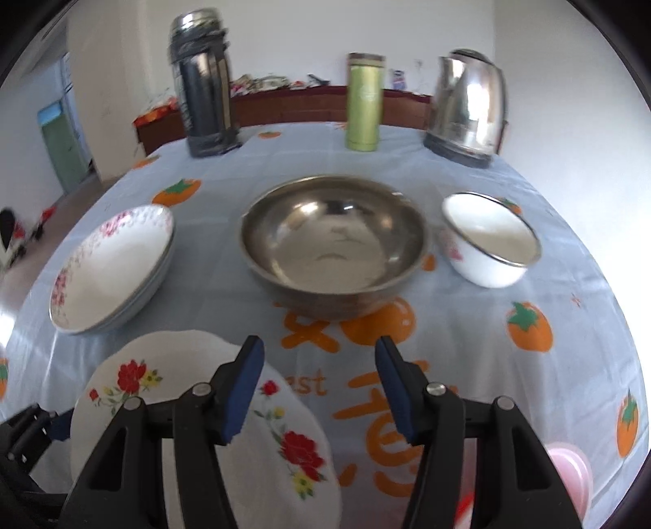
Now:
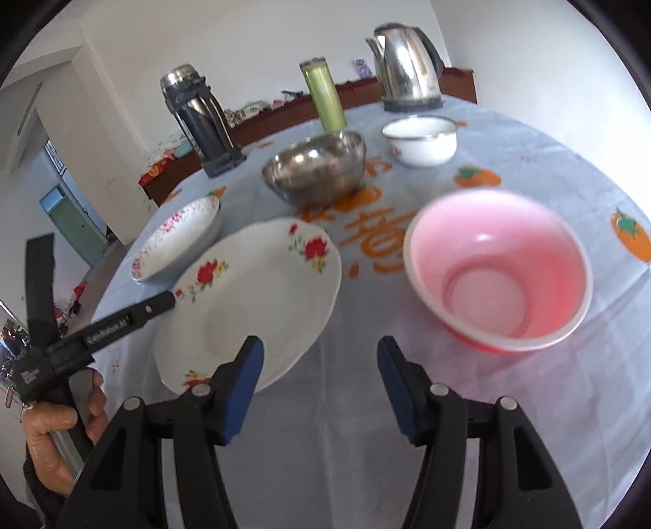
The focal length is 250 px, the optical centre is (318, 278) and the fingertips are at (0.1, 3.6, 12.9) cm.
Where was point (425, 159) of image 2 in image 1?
[485, 278]
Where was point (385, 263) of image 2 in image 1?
[393, 479]
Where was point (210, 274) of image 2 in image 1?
[135, 382]
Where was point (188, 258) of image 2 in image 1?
[121, 317]
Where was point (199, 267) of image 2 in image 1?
[121, 364]
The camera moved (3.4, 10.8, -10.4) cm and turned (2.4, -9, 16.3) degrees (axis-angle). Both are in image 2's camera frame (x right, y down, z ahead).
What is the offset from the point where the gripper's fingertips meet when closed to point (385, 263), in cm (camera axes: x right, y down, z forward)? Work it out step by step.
Same point in image 1: (393, 479)
Lens distortion: too large to triangulate
Depth: about 19.2 cm
Right of the camera: about 5.3 cm
Down from the camera: about -1.2 cm
Offset = (right, down, depth) - fingertips = (5.3, -1.2, 19.2) - (0.1, 3.6, 12.9) = (5.2, -4.8, 6.3) cm
Would the fingertips close on that exact spot? no
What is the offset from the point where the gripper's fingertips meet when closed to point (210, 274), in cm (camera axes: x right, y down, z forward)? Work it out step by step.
Same point in image 1: (135, 382)
Lens distortion: too large to triangulate
Depth: about 24.1 cm
Right of the camera: about -11.1 cm
Down from the camera: about -0.4 cm
Offset = (right, down, depth) - fingertips = (-11.1, -0.4, 24.1) - (0.1, 3.6, 12.9) = (-11.2, -4.0, 11.2) cm
Would the fingertips close on that exact spot? no
